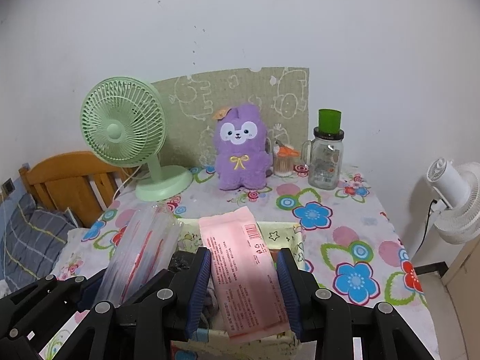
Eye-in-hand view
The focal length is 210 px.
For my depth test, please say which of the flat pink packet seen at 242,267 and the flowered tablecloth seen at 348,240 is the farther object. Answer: flowered tablecloth
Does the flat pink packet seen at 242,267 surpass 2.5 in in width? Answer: no
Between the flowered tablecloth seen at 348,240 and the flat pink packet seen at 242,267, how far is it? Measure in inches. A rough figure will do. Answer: 12
